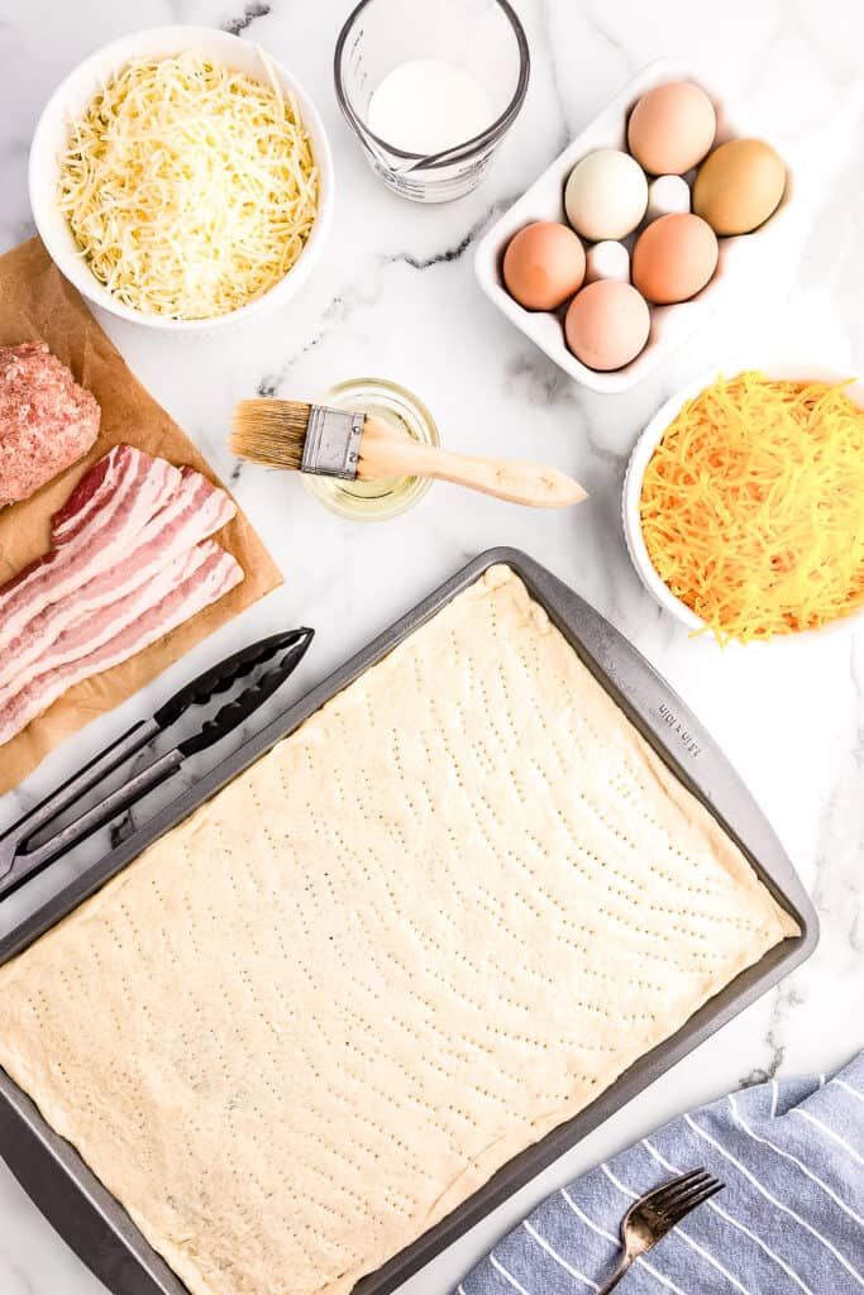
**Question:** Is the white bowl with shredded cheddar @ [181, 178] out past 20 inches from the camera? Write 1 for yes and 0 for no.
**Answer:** 1

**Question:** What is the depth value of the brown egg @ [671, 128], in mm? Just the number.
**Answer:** 874

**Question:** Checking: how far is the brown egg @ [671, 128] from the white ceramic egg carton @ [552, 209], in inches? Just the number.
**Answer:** 2.8

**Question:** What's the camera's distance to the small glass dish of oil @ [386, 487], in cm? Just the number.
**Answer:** 95.0

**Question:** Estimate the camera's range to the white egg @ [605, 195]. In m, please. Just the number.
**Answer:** 0.878

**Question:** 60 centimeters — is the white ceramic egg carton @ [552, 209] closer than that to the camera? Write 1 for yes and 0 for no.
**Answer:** 0

